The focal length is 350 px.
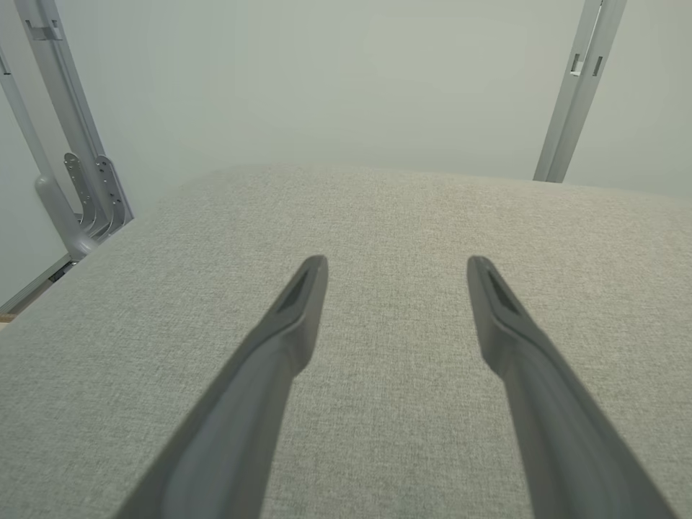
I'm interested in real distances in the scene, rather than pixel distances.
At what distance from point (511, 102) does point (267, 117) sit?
499mm

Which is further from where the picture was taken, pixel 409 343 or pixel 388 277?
pixel 388 277

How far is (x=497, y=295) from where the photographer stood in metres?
0.084

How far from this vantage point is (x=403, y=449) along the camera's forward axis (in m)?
0.178

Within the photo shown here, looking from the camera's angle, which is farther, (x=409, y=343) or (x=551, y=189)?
(x=551, y=189)

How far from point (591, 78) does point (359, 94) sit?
0.453 meters

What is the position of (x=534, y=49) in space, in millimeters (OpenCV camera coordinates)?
(347, -390, 591)

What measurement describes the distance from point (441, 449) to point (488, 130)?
0.677m

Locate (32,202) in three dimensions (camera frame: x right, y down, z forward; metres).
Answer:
(-0.580, -0.107, 0.690)

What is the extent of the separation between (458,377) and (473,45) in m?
0.636

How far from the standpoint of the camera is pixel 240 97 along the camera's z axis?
72.8 cm

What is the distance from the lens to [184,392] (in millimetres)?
209

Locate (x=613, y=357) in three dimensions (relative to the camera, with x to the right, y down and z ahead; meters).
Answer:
(0.171, 0.064, 0.206)

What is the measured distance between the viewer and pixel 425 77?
65.0 cm

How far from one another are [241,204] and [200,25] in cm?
49.2

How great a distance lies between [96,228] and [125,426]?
2.852 ft

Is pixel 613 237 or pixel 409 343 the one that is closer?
pixel 409 343

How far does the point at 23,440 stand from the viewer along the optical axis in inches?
7.62

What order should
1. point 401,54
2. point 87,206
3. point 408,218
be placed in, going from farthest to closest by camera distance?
1. point 87,206
2. point 401,54
3. point 408,218

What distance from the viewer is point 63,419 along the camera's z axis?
201mm

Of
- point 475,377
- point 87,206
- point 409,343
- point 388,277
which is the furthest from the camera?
point 87,206

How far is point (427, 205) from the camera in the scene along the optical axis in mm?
365

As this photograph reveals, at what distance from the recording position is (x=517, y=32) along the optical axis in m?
0.580
